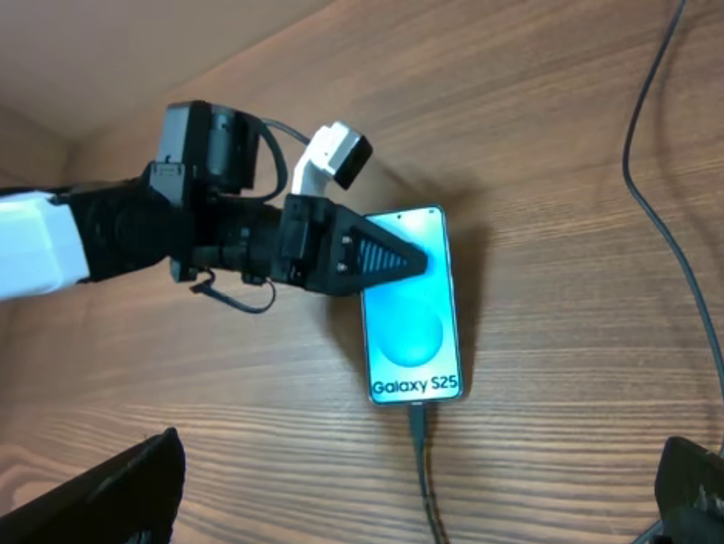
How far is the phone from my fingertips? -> 27.9 centimetres.
